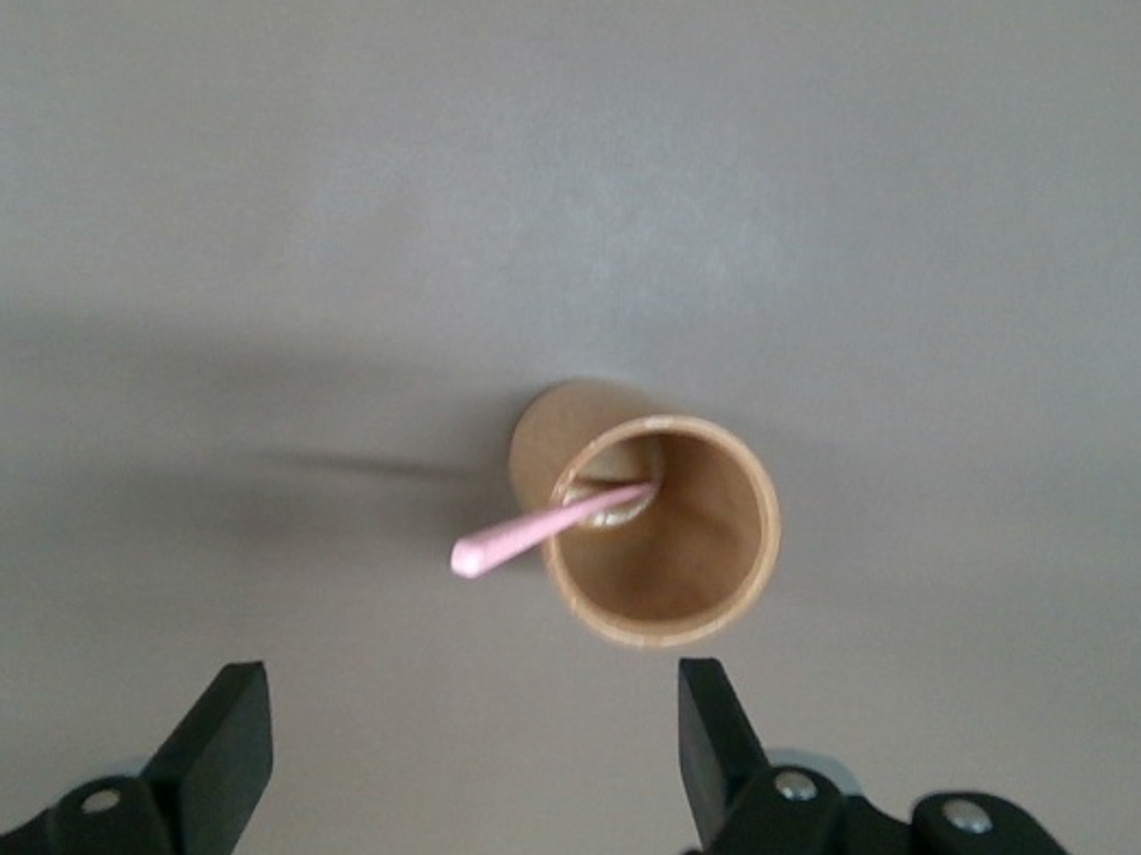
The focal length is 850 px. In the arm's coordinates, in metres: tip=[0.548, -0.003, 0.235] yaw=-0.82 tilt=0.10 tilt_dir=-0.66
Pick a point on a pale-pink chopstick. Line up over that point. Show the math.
Pale-pink chopstick: pixel (476, 552)
Going straight down, the gripper lands at: (454, 462)
Error right in the picture: about 0.003 m
Error up in the picture: about 0.012 m (as if seen from straight overhead; perspective puts the point's pixel below the landing spot)
Picture right, in the arm's axes = (cos(yaw), sin(yaw)) = (cos(-0.82), sin(-0.82)) = (0.682, -0.731)
Picture up, in the arm's axes = (-sin(yaw), cos(yaw)) = (0.731, 0.682)
Move = error right * picture right + error up * picture up = 0.003 * (0.682, -0.731) + 0.012 * (0.731, 0.682) = (0.011, 0.006) m
New position = tip + move = (0.548, -0.003) + (0.011, 0.006) = (0.559, 0.003) m
Distance to move = sqrt(0.011^2 + 0.006^2) = 0.013 m
Lined up before moving (within 0.02 m)? 0.013 < 0.02, so yes
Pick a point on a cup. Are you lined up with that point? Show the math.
Cup: pixel (666, 568)
Going straight down, the gripper lands at: (454, 462)
Error right in the picture: about 0.083 m
Error up in the picture: about -0.034 m
Picture right, in the arm's axes = (cos(yaw), sin(yaw)) = (cos(-0.82), sin(-0.82)) = (0.682, -0.731)
Picture up, in the arm's axes = (-sin(yaw), cos(yaw)) = (0.731, 0.682)
Move = error right * picture right + error up * picture up = 0.083 * (0.682, -0.731) + (-0.034) * (0.731, 0.682) = (0.032, -0.084) m
New position = tip + move = (0.548, -0.003) + (0.032, -0.084) = (0.580, -0.087) m
Distance to move = sqrt(0.032^2 + (-0.084)^2) = 0.090 m
Lined up (within 0.02 m)? 0.090 >= 0.02, so no
